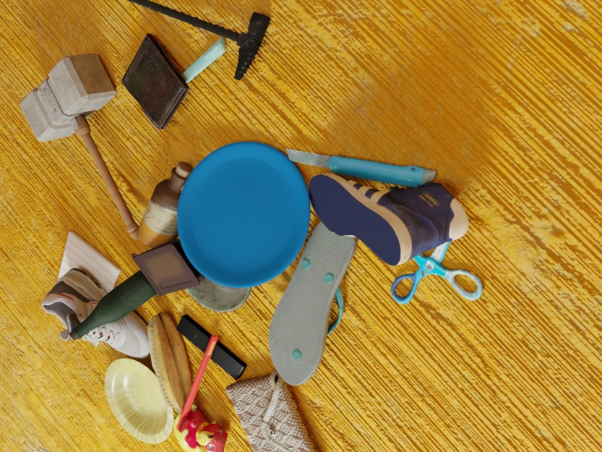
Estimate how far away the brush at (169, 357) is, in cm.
123.8
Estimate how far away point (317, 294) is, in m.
0.992
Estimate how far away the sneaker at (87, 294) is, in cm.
127.7
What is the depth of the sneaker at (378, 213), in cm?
88.5
